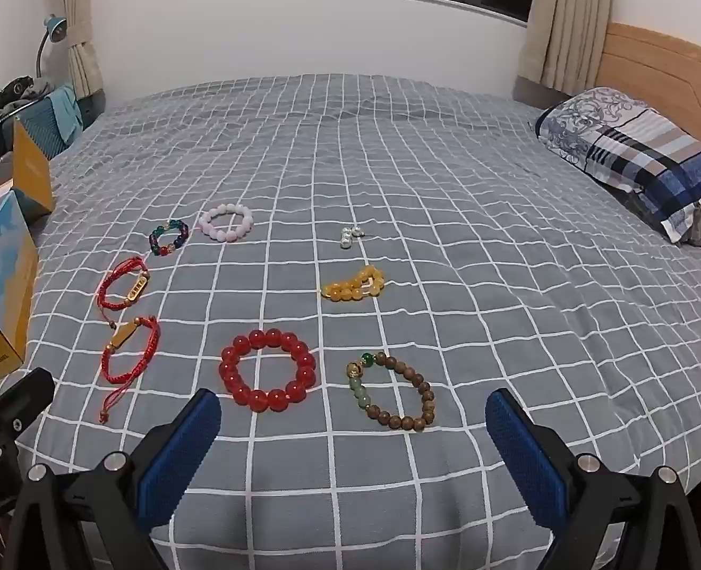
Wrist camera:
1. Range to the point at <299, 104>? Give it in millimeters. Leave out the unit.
868
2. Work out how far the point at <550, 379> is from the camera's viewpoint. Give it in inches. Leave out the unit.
8.8
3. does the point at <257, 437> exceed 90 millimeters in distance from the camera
yep
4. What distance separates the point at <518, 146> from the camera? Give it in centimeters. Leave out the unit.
77.8
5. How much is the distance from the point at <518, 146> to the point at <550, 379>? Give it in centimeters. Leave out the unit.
78.8
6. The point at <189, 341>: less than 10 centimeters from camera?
nope
